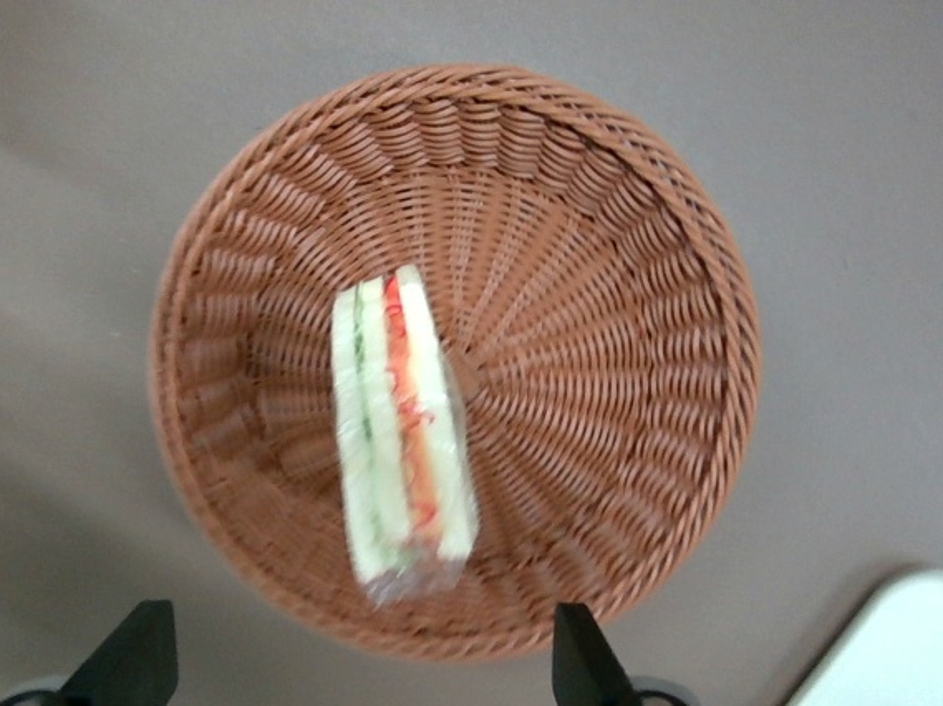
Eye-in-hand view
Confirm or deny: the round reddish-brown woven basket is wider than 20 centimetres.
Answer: yes
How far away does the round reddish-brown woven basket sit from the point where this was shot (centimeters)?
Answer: Estimated at 33.2 centimetres.
